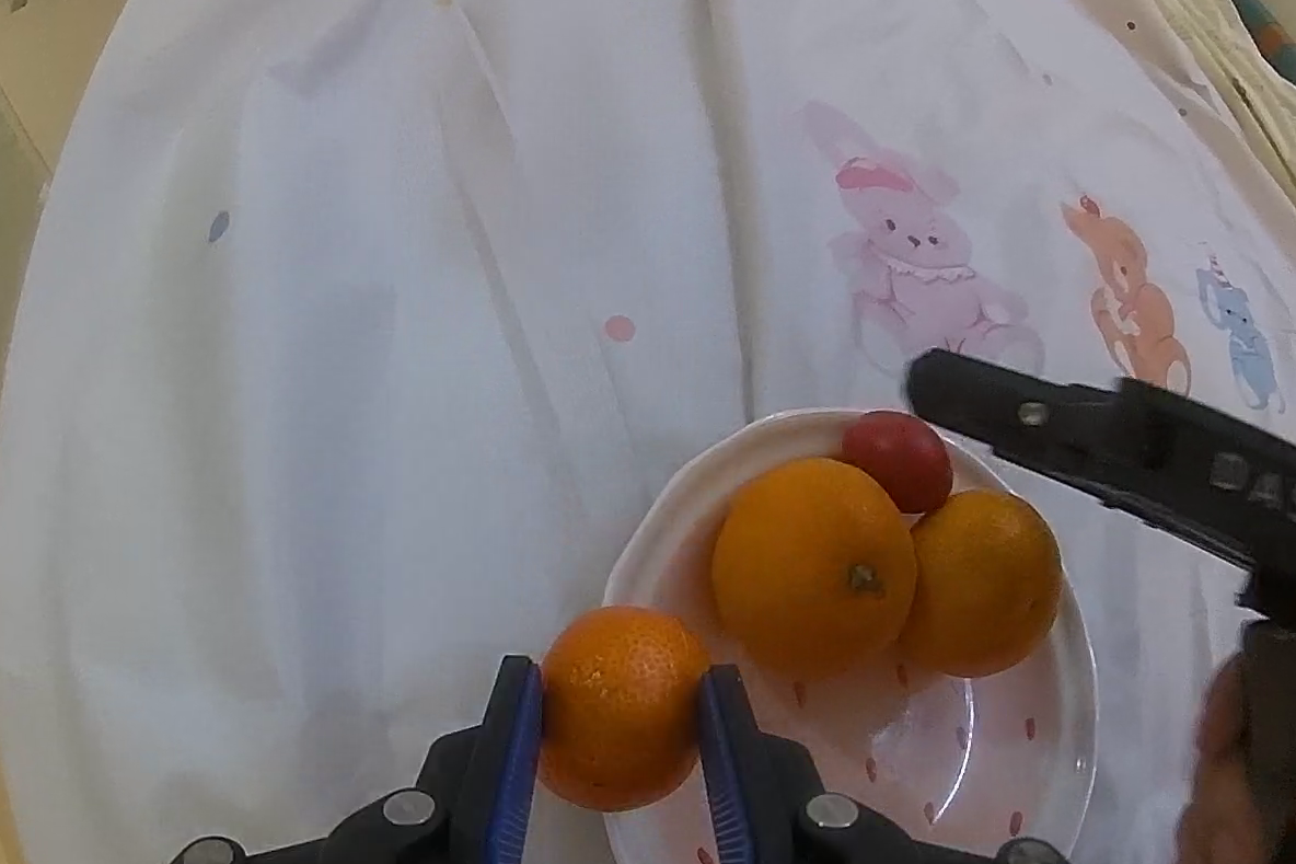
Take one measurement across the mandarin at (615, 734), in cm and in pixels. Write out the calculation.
True size ≈ 4.1 cm
Opposite edges: (604, 811), (635, 606)
Size in pixels = √((635 - 604)² + (811 - 606)²) = 207 px
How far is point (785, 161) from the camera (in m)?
0.261
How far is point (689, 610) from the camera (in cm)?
19.8
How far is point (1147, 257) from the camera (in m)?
0.317
